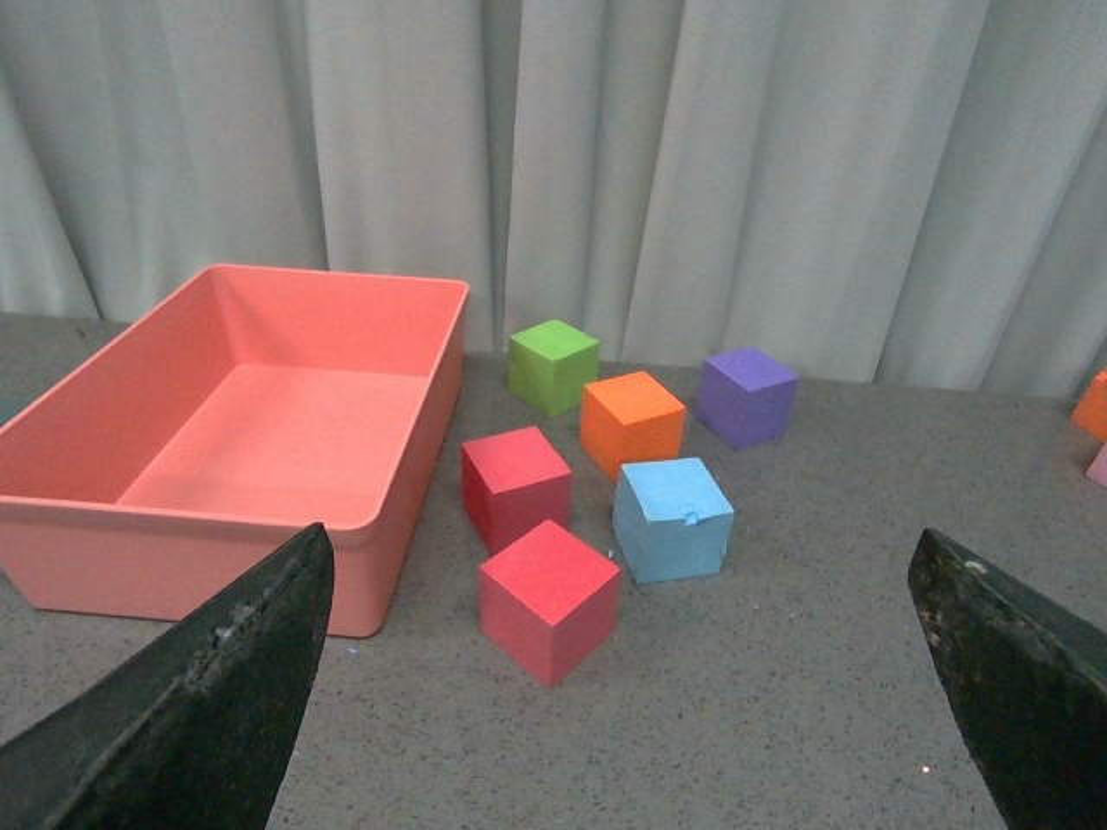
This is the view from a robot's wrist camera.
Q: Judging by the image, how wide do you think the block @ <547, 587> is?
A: 86mm or so.
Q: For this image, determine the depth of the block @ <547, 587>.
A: Its depth is about 382mm.
